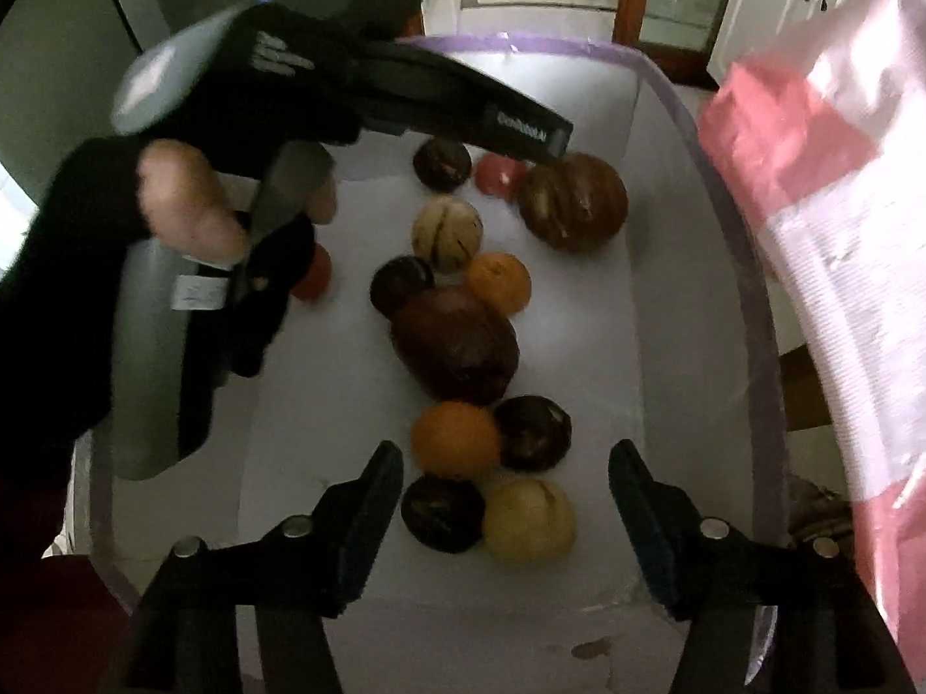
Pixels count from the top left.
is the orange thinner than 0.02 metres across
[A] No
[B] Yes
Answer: A
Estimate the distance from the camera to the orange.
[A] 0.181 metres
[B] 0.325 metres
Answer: A
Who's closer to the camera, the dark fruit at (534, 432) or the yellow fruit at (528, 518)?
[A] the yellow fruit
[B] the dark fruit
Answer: A
